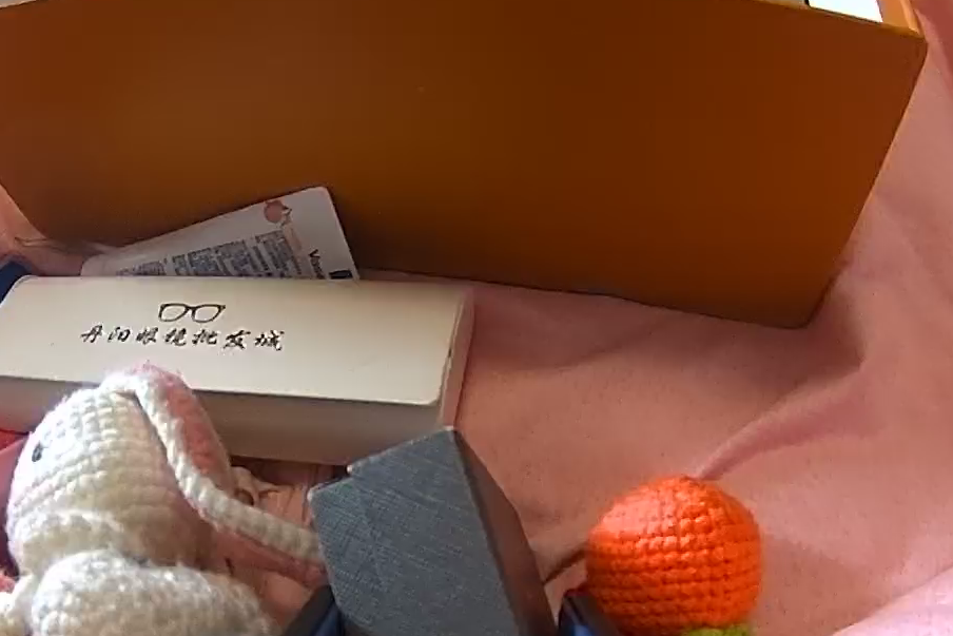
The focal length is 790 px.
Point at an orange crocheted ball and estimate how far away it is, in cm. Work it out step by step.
Location: (678, 550)
Opposite edges: (586, 575), (759, 538)
Size in the image = sqrt((759 - 586)^2 + (575 - 538)^2) = 177 px
True size: about 4.0 cm
Depth = focal length * true size / size in the image = 790 * 4.0 / 177 = 17.9 cm
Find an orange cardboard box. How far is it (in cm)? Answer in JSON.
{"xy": [578, 16], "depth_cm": 15.5}
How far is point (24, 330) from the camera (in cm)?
22.2
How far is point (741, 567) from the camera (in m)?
0.164
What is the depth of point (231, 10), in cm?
17.2
